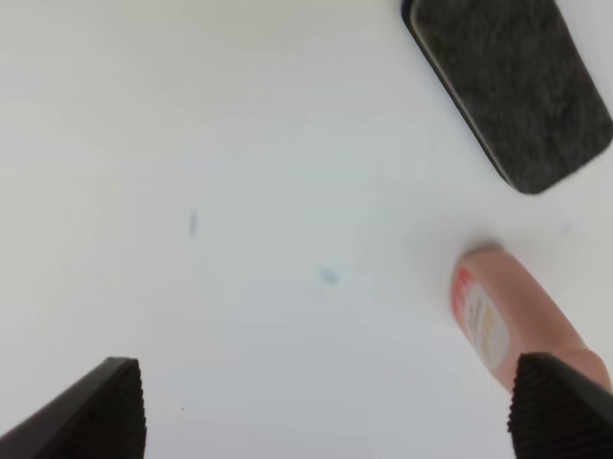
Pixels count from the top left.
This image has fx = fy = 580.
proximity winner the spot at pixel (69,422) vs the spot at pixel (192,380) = spot at pixel (69,422)
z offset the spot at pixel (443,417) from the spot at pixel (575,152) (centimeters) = 7.2
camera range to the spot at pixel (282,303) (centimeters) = 27.5
